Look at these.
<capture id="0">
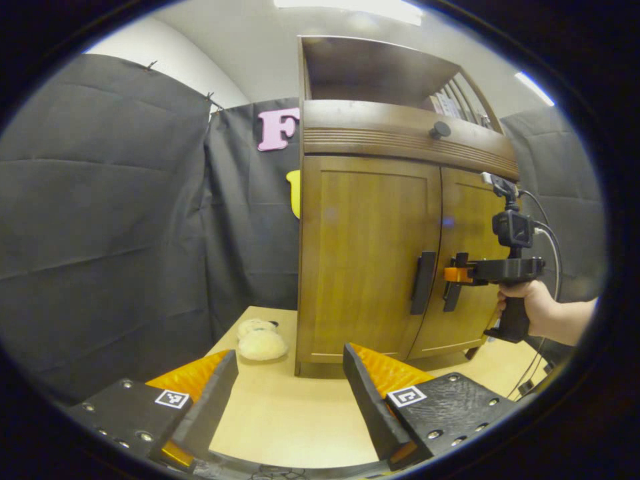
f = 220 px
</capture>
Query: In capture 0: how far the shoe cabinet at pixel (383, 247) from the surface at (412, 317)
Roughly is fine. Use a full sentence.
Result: The segment joining the shoe cabinet at pixel (383, 247) and the surface at (412, 317) has a length of 216 mm.
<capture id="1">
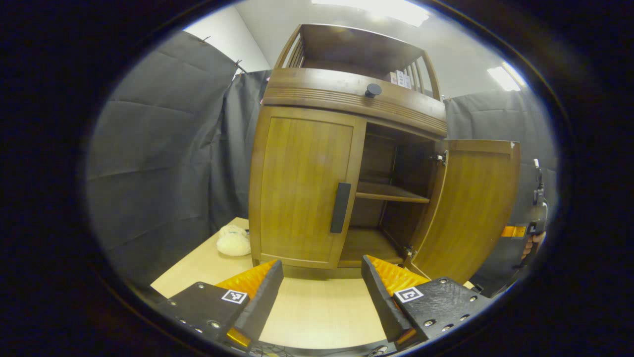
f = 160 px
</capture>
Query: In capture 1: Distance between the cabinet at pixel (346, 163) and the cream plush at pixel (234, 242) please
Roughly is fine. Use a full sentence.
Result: The direct distance between the cabinet at pixel (346, 163) and the cream plush at pixel (234, 242) works out to 575 mm.
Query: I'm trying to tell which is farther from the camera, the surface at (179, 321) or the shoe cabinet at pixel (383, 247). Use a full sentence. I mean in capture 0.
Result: Comparing the surface at (179, 321) with the shoe cabinet at pixel (383, 247), the object at greater depth is the surface at (179, 321).
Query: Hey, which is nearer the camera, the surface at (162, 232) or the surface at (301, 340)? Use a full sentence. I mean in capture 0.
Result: Checking the surface at (162, 232) against the surface at (301, 340), the one with less depth is the surface at (301, 340).
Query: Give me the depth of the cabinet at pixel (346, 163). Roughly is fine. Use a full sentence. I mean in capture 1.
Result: The distance from the camera to the cabinet at pixel (346, 163) is 416 mm.
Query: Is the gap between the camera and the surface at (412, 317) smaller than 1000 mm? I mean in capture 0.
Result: yep
